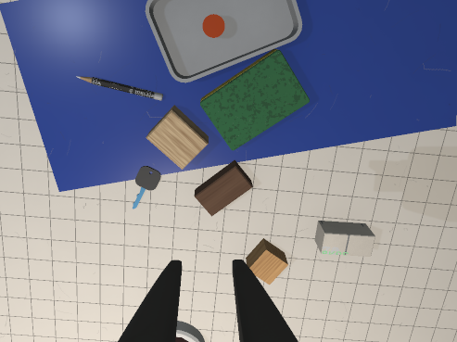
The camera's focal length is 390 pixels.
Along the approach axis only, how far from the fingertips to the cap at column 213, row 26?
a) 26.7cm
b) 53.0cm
a)
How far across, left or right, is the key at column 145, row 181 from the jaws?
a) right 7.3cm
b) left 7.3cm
b)
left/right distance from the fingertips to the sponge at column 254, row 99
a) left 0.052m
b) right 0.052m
b)
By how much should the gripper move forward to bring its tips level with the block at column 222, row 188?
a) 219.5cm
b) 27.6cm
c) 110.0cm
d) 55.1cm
b)
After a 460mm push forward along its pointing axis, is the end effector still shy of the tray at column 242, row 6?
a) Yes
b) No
b)
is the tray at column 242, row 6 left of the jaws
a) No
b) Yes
a)
